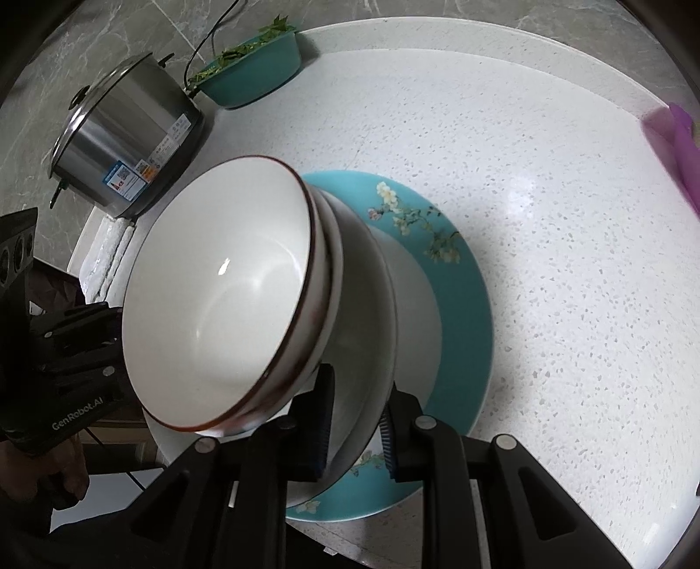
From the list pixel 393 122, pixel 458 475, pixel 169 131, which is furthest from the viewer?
pixel 169 131

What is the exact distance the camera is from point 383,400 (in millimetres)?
87

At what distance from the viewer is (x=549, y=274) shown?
0.134m

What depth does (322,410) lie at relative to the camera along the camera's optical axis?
0.273 feet

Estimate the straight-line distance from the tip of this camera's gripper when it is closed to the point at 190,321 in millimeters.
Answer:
96

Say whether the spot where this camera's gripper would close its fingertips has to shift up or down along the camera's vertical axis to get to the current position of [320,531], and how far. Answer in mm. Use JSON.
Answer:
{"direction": "down", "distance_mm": 119}

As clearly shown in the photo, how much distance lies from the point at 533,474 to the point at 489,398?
0.086 meters

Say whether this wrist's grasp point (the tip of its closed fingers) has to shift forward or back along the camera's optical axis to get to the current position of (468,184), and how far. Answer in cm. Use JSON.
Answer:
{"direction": "forward", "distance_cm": 3.7}

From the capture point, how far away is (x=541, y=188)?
147 millimetres

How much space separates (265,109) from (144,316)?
322 mm

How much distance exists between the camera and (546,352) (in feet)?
0.408

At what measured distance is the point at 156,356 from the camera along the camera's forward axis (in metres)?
0.113

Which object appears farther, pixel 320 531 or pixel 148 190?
pixel 148 190

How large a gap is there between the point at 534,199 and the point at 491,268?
0.071m

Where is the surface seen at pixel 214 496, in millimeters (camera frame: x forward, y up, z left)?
(53, -53, 36)

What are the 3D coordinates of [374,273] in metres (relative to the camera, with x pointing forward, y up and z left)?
(0.096, 0.011, -0.010)

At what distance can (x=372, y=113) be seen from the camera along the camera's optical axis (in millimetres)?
216

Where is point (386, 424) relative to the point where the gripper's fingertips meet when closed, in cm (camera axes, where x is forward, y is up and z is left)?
(-4.4, -0.5, -1.2)

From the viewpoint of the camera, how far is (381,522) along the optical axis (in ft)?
0.411

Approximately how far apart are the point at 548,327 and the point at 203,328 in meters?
0.204

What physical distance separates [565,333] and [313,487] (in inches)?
6.27

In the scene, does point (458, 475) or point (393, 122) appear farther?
point (393, 122)

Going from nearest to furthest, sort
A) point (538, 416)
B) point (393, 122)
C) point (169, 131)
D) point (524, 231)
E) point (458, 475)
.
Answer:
point (458, 475) → point (538, 416) → point (524, 231) → point (393, 122) → point (169, 131)

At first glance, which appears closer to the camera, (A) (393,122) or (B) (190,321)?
(B) (190,321)

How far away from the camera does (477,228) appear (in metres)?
0.157

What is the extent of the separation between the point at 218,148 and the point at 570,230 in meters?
0.404

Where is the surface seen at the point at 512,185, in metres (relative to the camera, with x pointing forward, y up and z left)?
(0.155, 0.088, -0.122)
